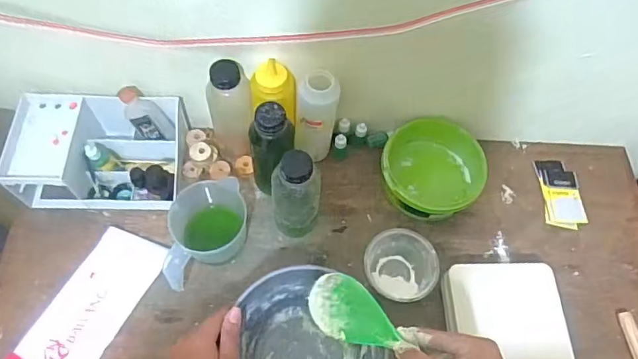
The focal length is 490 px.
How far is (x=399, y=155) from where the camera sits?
2.656 feet

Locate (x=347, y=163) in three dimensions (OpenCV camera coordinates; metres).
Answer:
(0.048, -0.026, 0.808)

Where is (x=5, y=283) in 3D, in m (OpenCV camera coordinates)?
(-0.445, 0.148, 0.689)

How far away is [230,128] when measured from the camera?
31.05 inches

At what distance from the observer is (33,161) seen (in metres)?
0.73

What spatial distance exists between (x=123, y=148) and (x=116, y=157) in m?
0.02

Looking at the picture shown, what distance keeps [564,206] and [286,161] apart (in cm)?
47.8

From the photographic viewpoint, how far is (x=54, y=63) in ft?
2.27

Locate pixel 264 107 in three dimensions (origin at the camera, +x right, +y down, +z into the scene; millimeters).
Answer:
(-70, -92, 620)

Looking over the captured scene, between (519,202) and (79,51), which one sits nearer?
(79,51)

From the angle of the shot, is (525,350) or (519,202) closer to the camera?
(525,350)

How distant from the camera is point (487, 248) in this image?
752mm

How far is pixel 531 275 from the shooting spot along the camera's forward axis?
69.2cm

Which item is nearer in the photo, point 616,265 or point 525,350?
point 525,350

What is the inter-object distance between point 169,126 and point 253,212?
7.22 inches

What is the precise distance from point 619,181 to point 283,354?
0.61 m

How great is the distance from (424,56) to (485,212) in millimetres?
268

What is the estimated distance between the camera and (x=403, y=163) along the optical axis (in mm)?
809

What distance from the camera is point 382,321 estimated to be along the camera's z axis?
0.52 meters

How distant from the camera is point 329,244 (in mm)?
737

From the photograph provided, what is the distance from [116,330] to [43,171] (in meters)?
0.28
